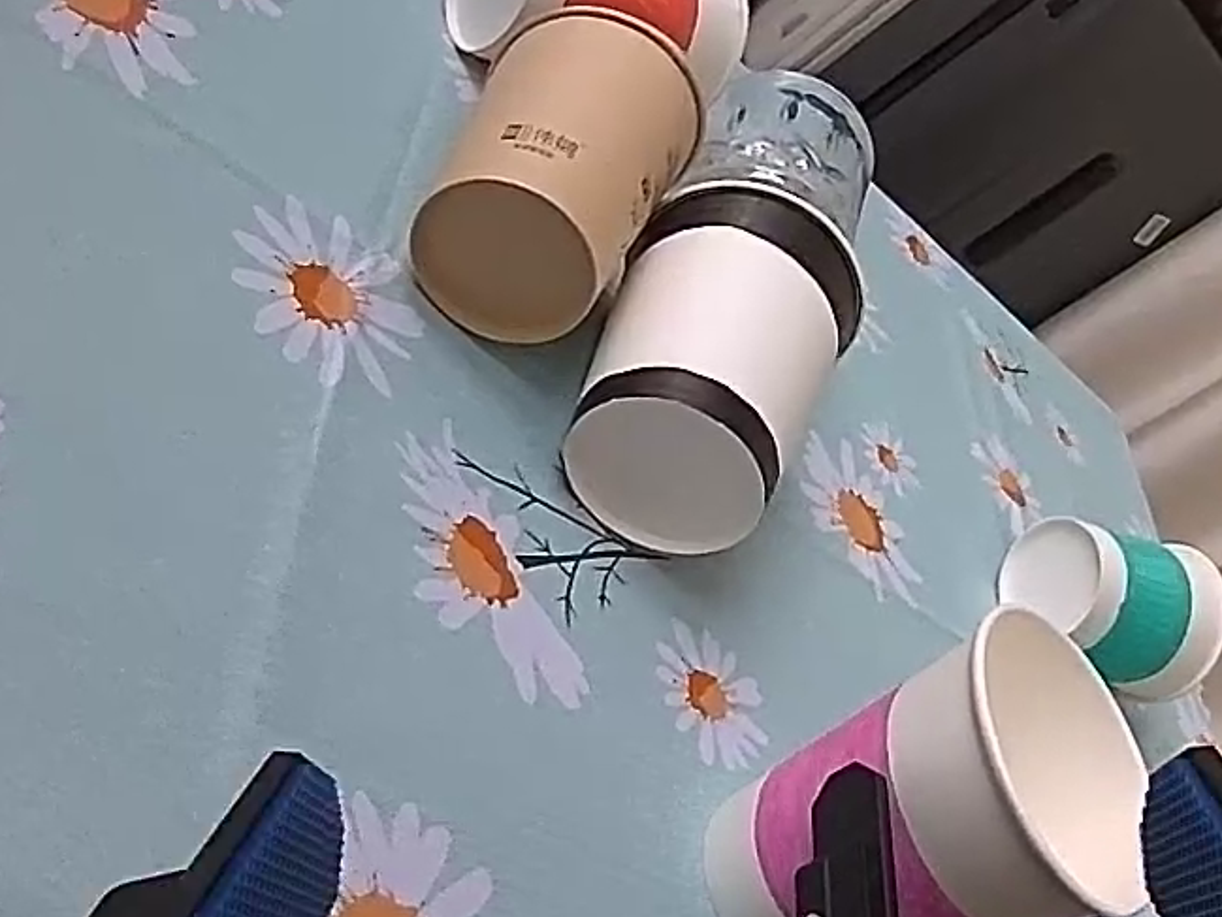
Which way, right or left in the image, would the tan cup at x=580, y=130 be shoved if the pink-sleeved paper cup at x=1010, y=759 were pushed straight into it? Left.
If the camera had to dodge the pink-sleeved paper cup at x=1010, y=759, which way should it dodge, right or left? Left.
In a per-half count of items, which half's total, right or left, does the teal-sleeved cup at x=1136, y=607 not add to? Left.
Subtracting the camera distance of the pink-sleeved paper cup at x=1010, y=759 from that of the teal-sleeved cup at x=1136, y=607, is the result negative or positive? Positive.
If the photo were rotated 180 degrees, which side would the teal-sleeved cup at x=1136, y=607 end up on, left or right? Left.
